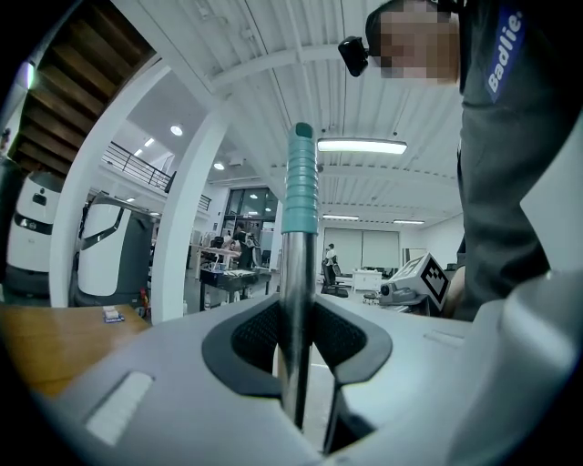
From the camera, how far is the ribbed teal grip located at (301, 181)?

around 0.09 m

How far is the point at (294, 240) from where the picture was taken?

around 0.08 m

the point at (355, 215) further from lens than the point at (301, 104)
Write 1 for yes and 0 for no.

1

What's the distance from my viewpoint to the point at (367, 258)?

around 5.40 m

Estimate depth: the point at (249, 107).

around 1.37 m

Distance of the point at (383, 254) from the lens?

around 5.25 m

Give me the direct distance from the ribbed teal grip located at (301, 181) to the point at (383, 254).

around 6.58 m

